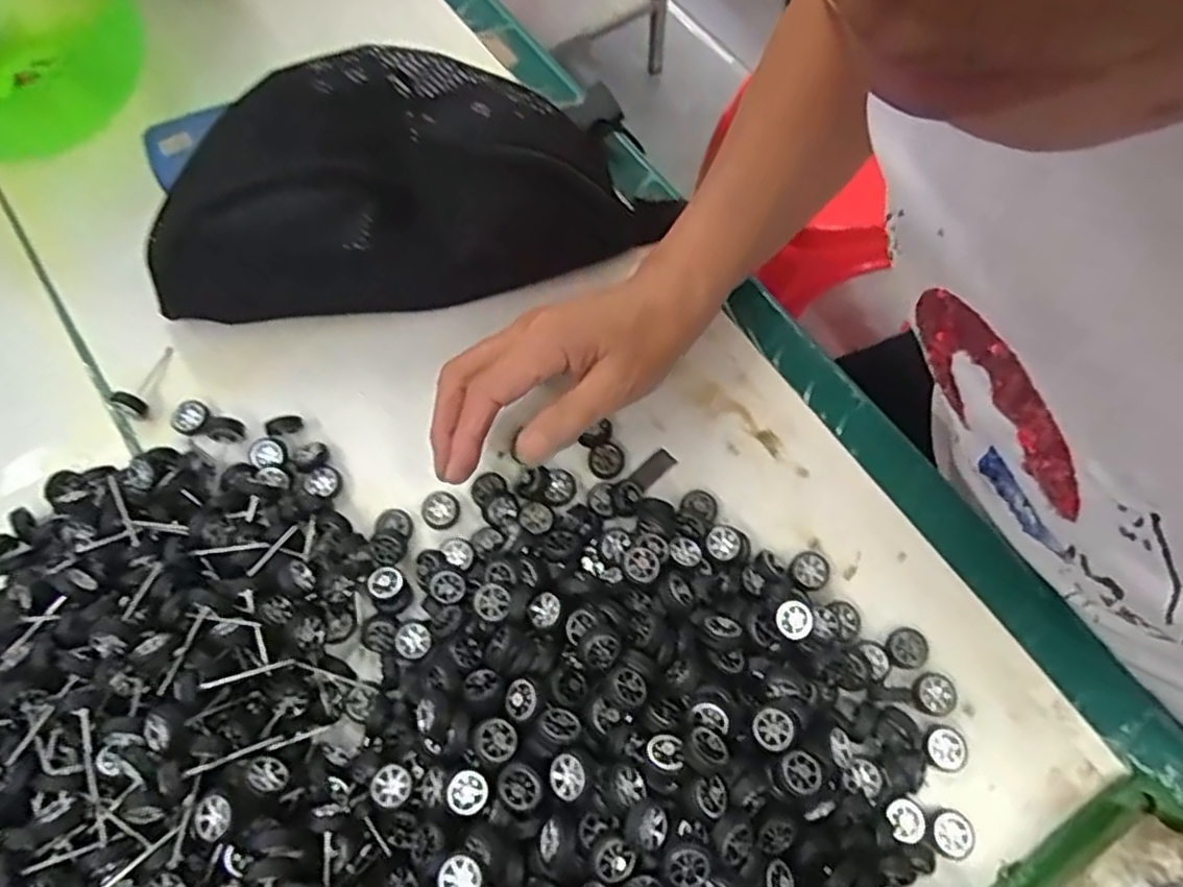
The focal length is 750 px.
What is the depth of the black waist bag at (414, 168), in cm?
43.5
